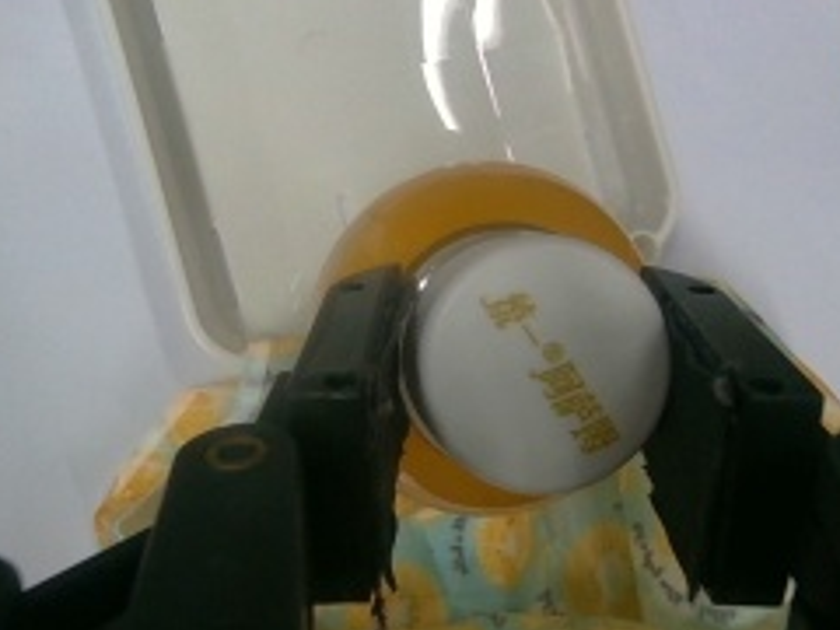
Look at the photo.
Locate a white printed cap and estimate the distance from the camera (cm).
(x=537, y=362), 9.3 centimetres
